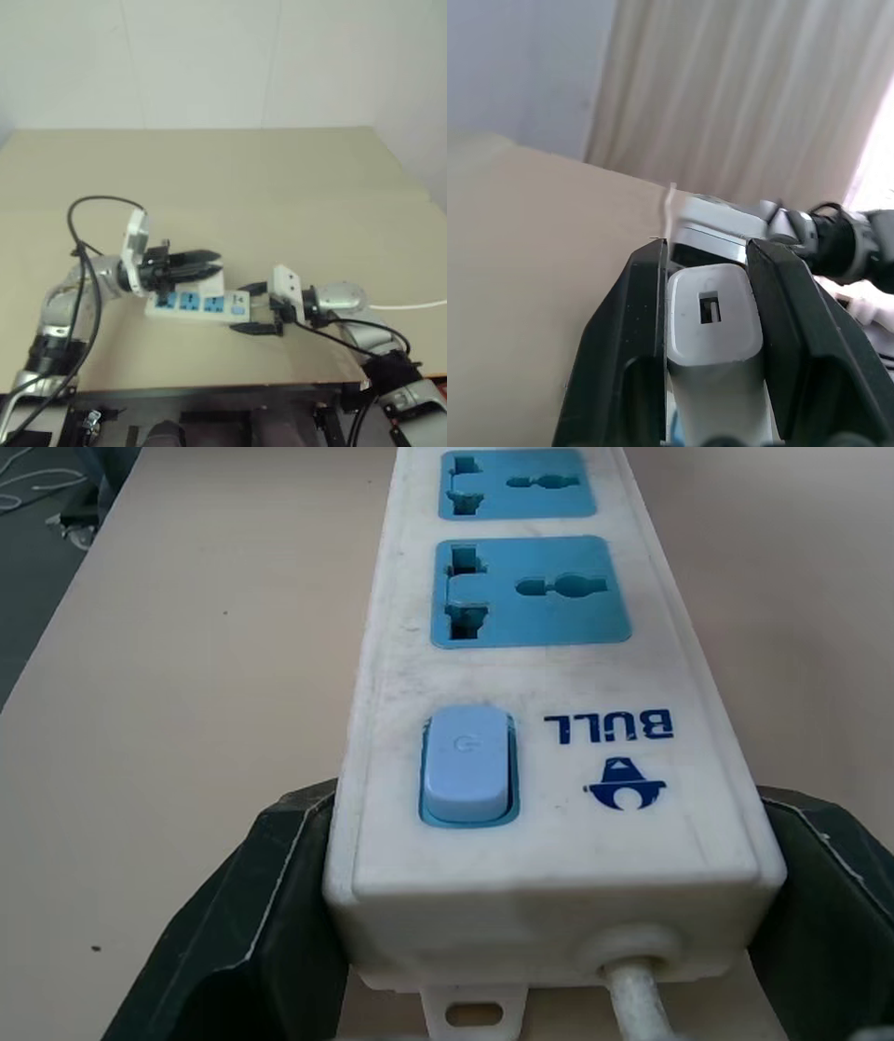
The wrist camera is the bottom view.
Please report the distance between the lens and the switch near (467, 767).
Its depth is about 7.6 cm.
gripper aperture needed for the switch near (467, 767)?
1.1 cm wide.
